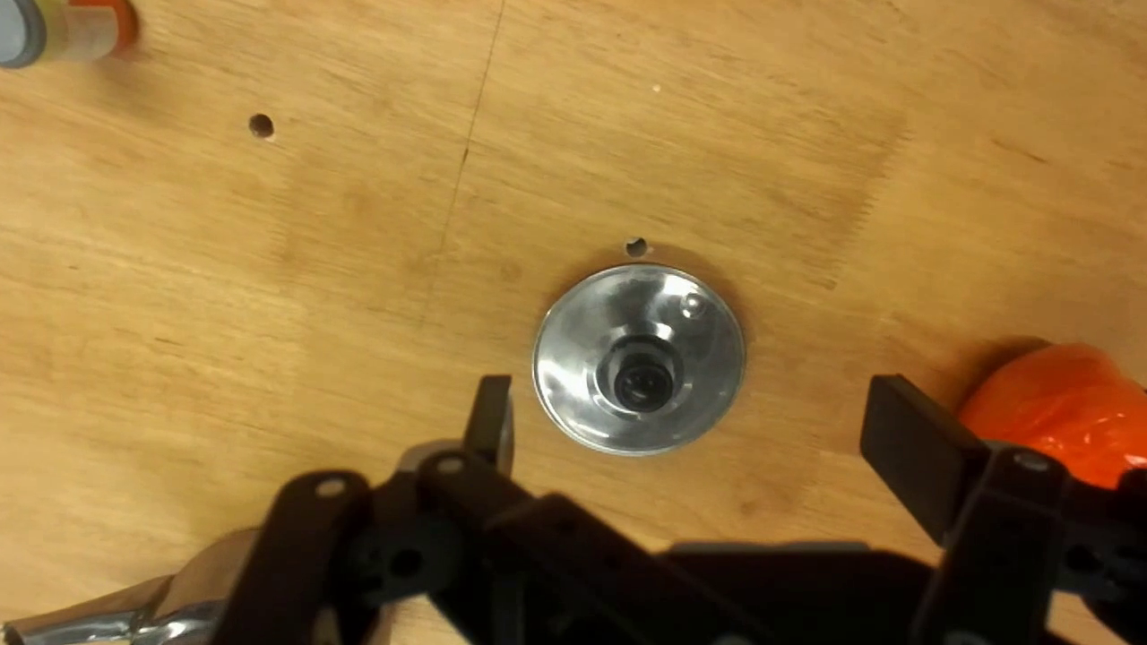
If you swept your eyes down from the top edge of the picture, which of the small can near (54, 30) or the lid near (639, 350) would you come to first?
=> the small can
Sweeping your eyes left to right across the picture, which one do you see second, the lid near (639, 350) or the small can near (54, 30)?
=> the lid
Moving the lid near (639, 350) only sideways to close the gap with the small can near (54, 30), does it go right or left?
=> left
In a top-to-bottom list of what's in the photo, would the small can near (54, 30) be placed ahead of the lid near (639, 350)?
=> yes
